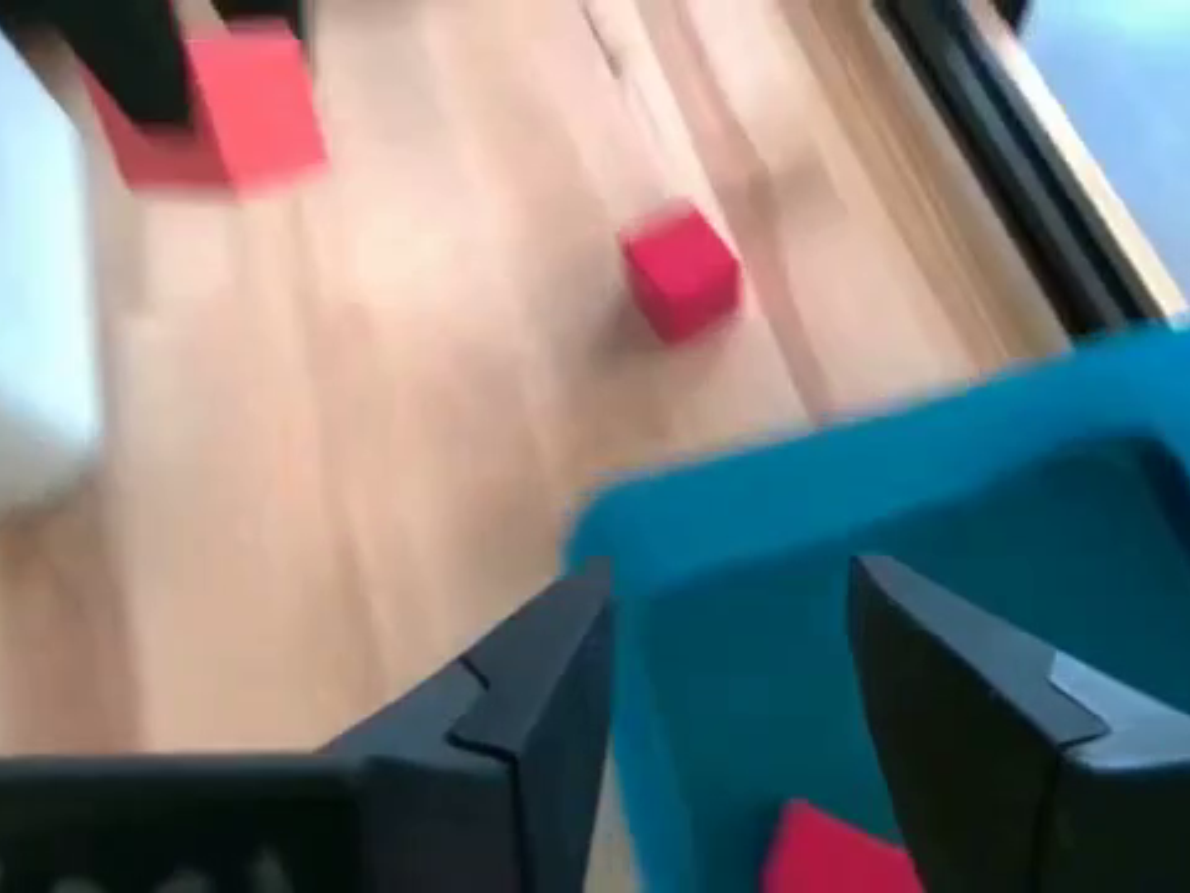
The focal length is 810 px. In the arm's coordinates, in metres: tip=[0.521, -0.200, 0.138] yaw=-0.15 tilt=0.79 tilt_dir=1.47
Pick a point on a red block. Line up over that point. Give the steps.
Red block: at (680, 259)
Going straight down, the gripper lands at: (718, 711)
Gap right in the image ≈ -0.010 m
Gap up in the image ≈ 0.134 m
Image right, in the arm's axes = (cos(yaw), sin(yaw)) = (cos(-0.15), sin(-0.15)) = (0.989, -0.149)
Image up, in the arm's axes = (-sin(yaw), cos(yaw)) = (0.149, 0.989)
Move = gap right · image right + gap up · image up = -0.010 · (0.989, -0.149) + 0.134 · (0.149, 0.989) = (0.010, 0.134) m
Goal = tip + move = (0.521, -0.200) + (0.010, 0.134) = (0.531, -0.066) m
Length of the move = √(0.010² + 0.134²) = 0.134 m
Lined up to begin with (within 0.02 m)? 0.134 ≥ 0.02, so no
